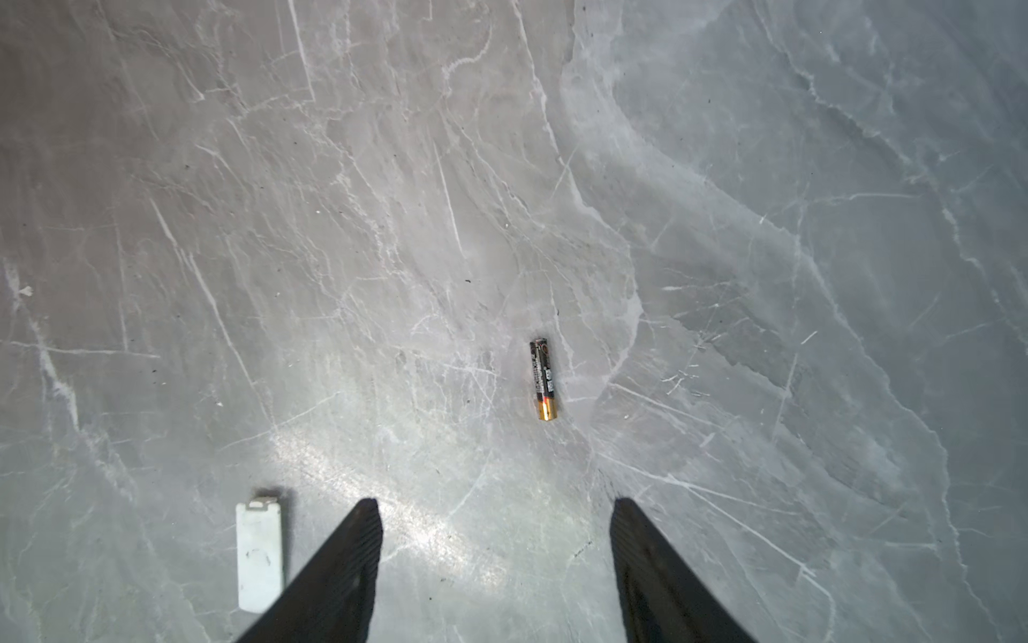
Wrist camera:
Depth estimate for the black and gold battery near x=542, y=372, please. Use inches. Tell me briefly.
Around 8.1 in.
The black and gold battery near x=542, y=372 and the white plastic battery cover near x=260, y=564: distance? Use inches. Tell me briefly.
Close to 7.5 in.
